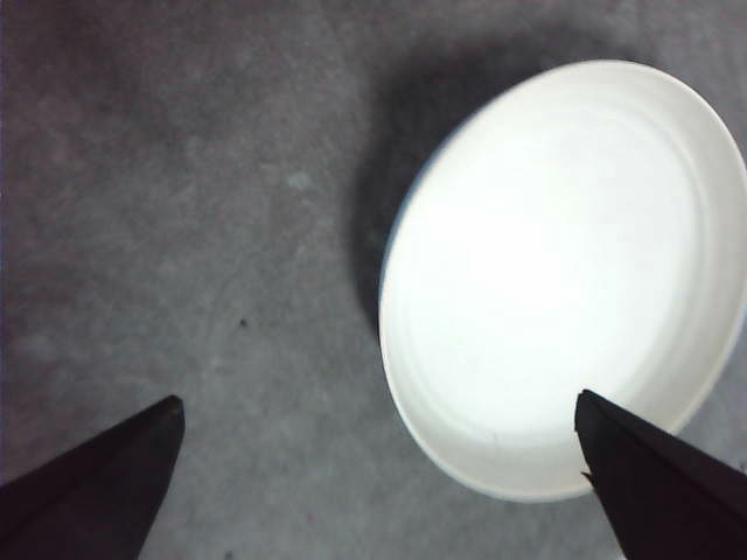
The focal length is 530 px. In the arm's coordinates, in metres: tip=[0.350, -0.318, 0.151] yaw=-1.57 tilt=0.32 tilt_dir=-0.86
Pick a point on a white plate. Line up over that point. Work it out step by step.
White plate: at (560, 281)
Where the gripper would land: (318, 303)
Gap right in the image ≈ 0.123 m
Gap up in the image ≈ 0.007 m
Image right, in the arm's axes = (cos(yaw), sin(yaw)) = (cos(-1.57), sin(-1.57)) = (0.001, -1.000)
Image up, in the arm's axes = (-sin(yaw), cos(yaw)) = (1.000, 0.001)
Move = gap right × image right + gap up × image up = 0.123 × (0.001, -1.000) + 0.007 × (1.000, 0.001) = (0.007, -0.123) m
New position = tip + move = (0.350, -0.318) + (0.007, -0.123) = (0.357, -0.441) m
Length of the move = √(0.007² + (-0.123)²) = 0.123 m
Lined up already (within 0.02 m)? 0.123 ≥ 0.02, so no
